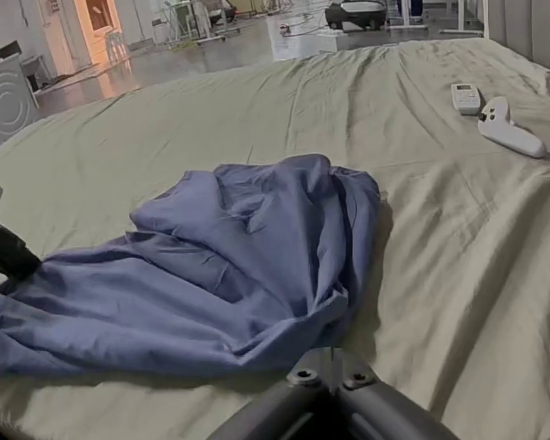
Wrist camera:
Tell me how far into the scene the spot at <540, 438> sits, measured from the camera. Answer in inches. The camera is 6.6 inches from the spot at <540, 438>.
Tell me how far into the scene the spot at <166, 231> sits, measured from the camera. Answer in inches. The camera is 16.1 inches from the spot at <166, 231>.
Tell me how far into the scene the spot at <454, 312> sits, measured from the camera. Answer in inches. The camera is 10.4 inches from the spot at <454, 312>.
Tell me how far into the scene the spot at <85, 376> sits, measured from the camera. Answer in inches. The camera is 11.9 inches from the spot at <85, 376>.
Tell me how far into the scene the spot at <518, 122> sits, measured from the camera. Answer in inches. The camera is 18.9 inches from the spot at <518, 122>.
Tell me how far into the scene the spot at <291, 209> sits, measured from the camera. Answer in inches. The camera is 14.4 inches from the spot at <291, 209>.
